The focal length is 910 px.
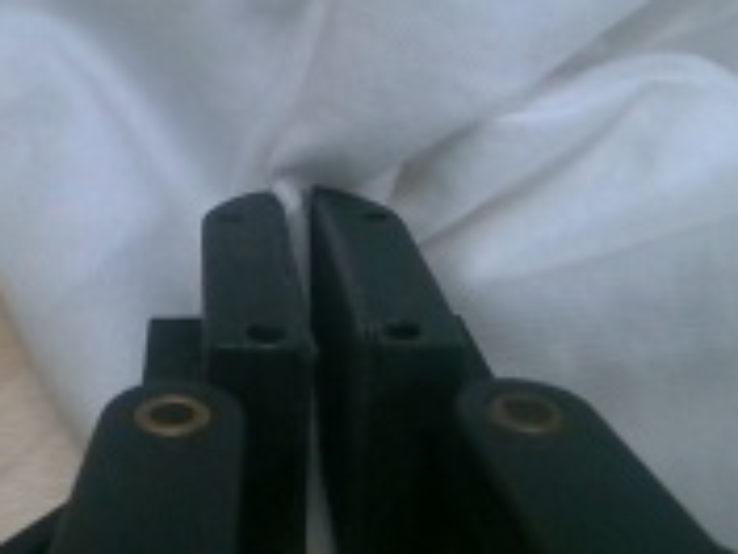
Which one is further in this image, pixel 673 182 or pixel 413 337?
pixel 673 182

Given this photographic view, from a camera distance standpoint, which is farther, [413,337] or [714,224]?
[714,224]

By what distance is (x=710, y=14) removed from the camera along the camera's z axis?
13.9cm

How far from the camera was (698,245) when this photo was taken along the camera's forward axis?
113mm

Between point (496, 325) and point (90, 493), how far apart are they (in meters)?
0.06

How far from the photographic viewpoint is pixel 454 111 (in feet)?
0.37

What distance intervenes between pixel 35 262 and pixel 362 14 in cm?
4.8

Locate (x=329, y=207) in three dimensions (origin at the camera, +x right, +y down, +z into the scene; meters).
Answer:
(-0.005, -0.008, 0.102)

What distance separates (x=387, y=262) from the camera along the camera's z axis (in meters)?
0.09

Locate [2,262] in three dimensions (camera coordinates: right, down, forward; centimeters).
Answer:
(-4.5, -0.2, 10.6)

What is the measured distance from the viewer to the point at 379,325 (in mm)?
80

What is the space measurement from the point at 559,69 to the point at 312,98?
3.7 cm

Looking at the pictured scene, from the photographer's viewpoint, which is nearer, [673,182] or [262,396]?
[262,396]

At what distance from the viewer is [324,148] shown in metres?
0.11

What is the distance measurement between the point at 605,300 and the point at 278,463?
0.05 m

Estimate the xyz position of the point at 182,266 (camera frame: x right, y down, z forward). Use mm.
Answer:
(-22, -1, 104)

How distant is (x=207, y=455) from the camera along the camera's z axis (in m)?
0.07

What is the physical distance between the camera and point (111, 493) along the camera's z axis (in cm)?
6.2

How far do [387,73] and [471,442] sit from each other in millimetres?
52

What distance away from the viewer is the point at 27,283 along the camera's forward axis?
0.10m

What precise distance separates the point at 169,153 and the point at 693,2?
0.08 metres
